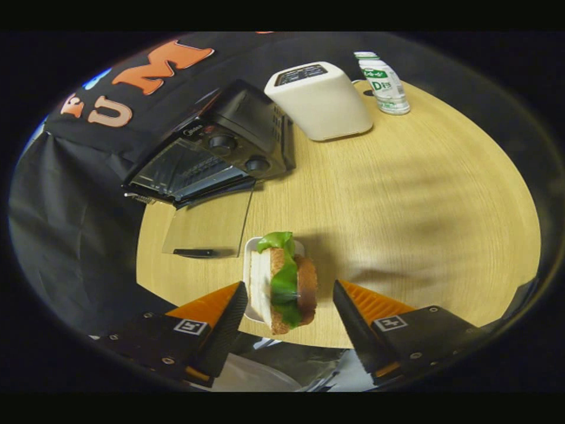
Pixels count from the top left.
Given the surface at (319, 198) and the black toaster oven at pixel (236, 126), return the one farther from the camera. The surface at (319, 198) is more distant.
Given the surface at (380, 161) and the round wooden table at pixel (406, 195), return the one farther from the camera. The surface at (380, 161) is more distant.
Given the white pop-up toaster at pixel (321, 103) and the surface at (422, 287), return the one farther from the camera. The white pop-up toaster at pixel (321, 103) is more distant.
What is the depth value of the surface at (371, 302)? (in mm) The surface at (371, 302) sits about 100 millimeters away.
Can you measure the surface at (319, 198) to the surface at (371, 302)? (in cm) I get 20.6 centimeters.
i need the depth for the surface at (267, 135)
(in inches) Looks like 10.9 inches.
